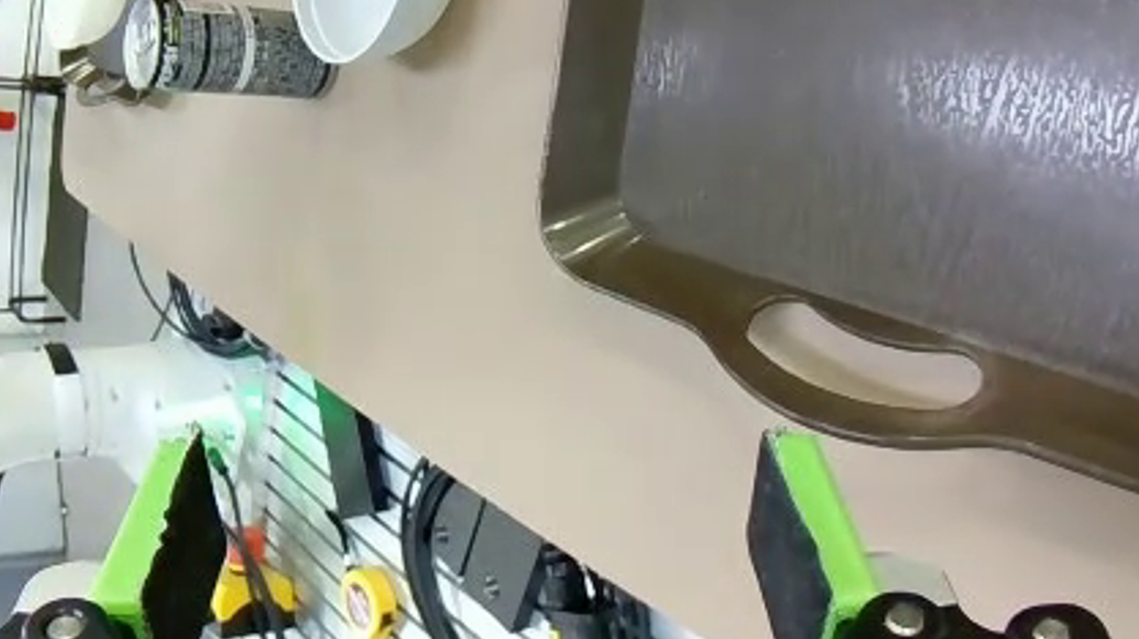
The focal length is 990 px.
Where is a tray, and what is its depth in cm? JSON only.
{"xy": [943, 58], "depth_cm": 28.2}
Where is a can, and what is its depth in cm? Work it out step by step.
Location: (178, 45)
Opposite edges: (228, 92), (231, 7)
Apparent size = sqrt((231 - 228)**2 + (92 - 7)**2) = 85 px
Physical size ~ 4.7 cm
Distance from the camera = focal length * physical size / apparent size = 990 * 4.7 / 85 = 54.7 cm
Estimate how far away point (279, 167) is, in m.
0.637
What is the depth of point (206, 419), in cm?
95.4
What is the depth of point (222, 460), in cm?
95.8
